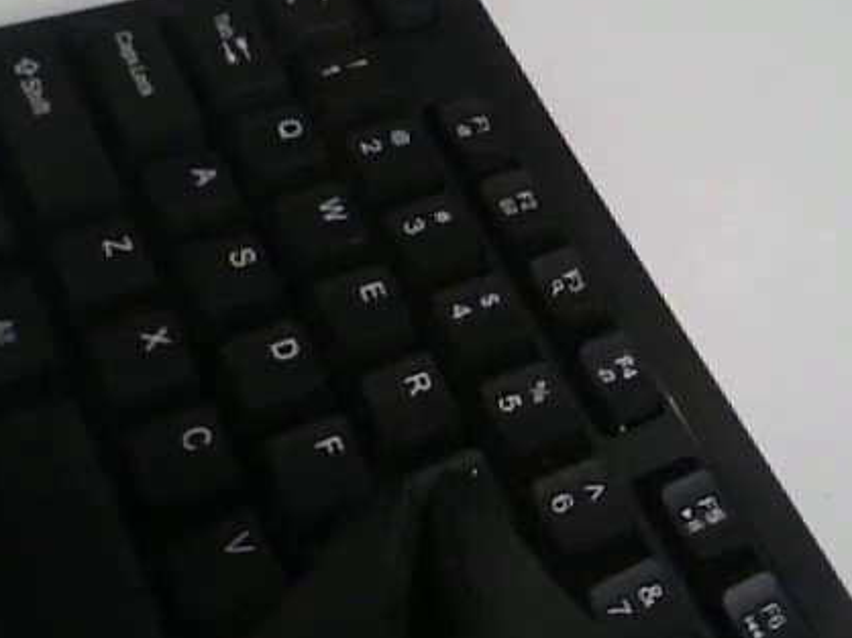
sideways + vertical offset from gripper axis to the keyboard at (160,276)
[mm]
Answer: About 44mm left and 19mm up.
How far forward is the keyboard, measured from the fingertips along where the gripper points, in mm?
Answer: Roughly 66mm ahead of the tips.
